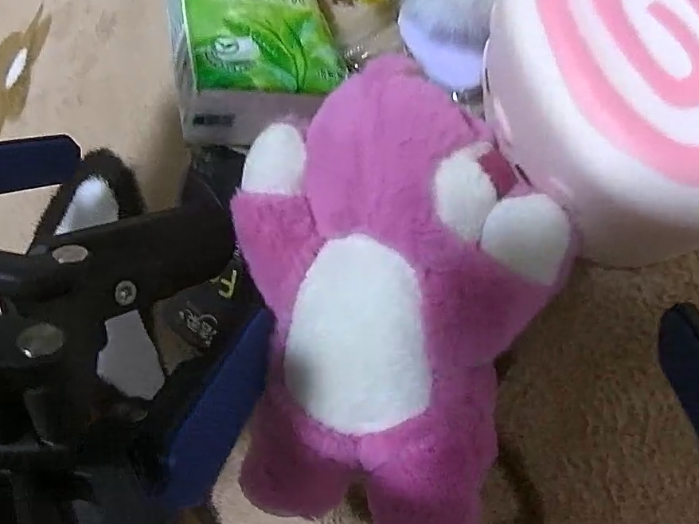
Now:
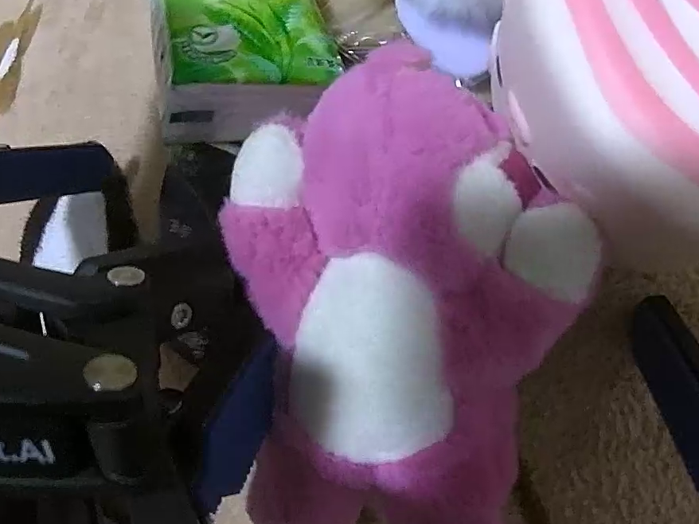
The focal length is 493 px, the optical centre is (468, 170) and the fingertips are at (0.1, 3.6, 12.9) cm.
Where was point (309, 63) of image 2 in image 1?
[321, 74]
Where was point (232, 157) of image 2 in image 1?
[243, 155]
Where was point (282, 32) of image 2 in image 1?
[296, 45]
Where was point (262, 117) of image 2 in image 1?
[272, 118]
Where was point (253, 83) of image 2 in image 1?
[271, 91]
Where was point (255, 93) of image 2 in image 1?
[273, 100]
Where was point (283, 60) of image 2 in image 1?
[298, 71]
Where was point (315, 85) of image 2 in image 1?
[325, 93]
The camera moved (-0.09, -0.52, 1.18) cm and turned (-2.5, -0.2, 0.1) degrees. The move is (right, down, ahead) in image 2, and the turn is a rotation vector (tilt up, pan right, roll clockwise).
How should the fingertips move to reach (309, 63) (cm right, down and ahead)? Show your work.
In image 1: (321, 74)
Lens distortion: too large to triangulate
Estimated depth: about 12.5 cm
Right of the camera: about -4.3 cm
Down from the camera: about -2.9 cm
From the fingertips = (right, down, depth) - fingertips = (-4.3, -2.9, 12.5) - (0.1, 3.6, 12.9) = (-4.4, -6.5, -0.4) cm
Between the fingers? no
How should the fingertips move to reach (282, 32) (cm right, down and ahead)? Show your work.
In image 1: (296, 45)
Lens distortion: too large to triangulate
Estimated depth: about 12.3 cm
Right of the camera: about -5.1 cm
Down from the camera: about -3.8 cm
From the fingertips = (right, down, depth) - fingertips = (-5.1, -3.8, 12.3) - (0.1, 3.6, 12.9) = (-5.2, -7.4, -0.6) cm
Between the fingers? no
